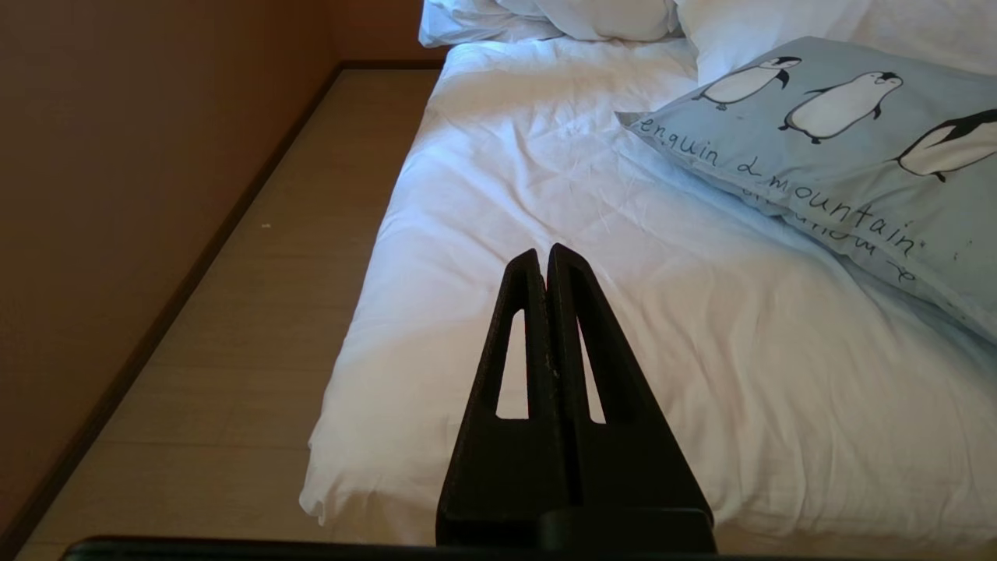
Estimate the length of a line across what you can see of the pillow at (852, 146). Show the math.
Actual span ~ 23.9 cm
Edges: (804, 233), (903, 57)
Span in pixels = sqrt((903 - 804)**2 + (233 - 57)**2) = 202 px
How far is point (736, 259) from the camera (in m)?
0.572
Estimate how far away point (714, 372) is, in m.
0.467
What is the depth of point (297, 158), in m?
1.905
